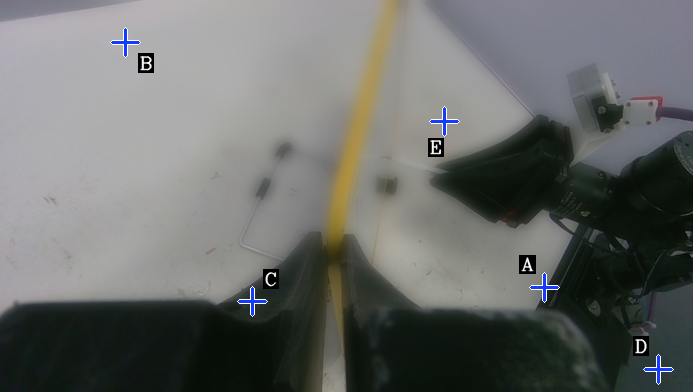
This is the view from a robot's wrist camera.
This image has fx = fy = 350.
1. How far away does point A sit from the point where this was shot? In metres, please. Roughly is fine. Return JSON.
{"result_m": 0.55}
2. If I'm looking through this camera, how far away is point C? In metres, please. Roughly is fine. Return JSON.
{"result_m": 0.08}
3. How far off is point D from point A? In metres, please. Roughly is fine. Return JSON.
{"result_m": 0.24}
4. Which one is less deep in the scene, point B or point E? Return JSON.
{"result": "point B"}
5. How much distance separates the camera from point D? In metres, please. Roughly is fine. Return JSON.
{"result_m": 0.57}
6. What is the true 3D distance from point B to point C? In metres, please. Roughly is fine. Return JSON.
{"result_m": 0.51}
